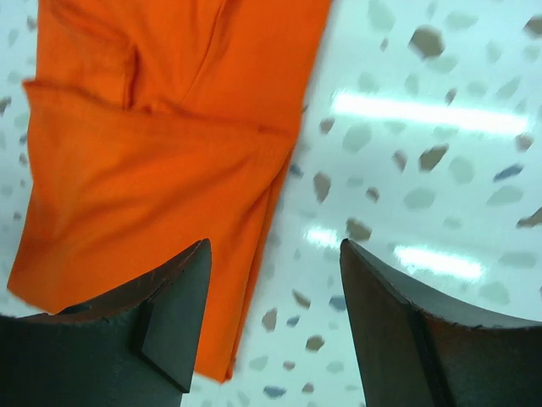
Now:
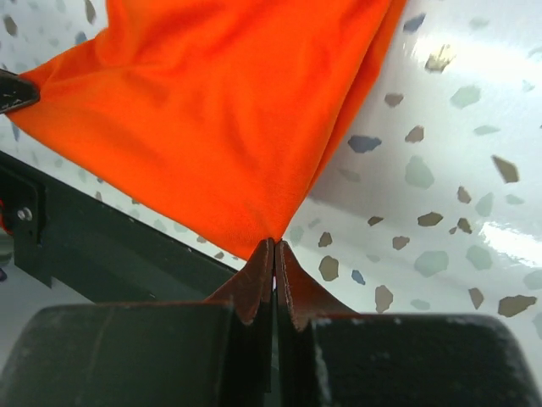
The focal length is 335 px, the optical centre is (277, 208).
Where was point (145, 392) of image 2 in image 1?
on the gripper
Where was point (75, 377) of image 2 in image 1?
on the gripper
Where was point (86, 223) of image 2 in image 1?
out of view
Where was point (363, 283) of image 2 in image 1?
out of view
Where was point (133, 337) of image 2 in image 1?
on the gripper
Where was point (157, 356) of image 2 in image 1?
on the gripper
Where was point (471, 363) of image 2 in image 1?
on the gripper
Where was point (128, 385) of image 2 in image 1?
on the gripper
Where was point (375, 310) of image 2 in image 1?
on the gripper
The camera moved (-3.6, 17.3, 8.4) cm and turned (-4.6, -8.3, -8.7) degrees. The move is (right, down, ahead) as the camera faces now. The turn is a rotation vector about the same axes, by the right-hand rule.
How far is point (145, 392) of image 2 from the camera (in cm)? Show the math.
Match in image 1: it moves with the camera, so can't triangulate
Depth by eye ≈ 2.9 cm
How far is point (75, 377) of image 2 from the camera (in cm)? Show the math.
Match in image 1: it moves with the camera, so can't triangulate
Depth by eye ≈ 3.0 cm
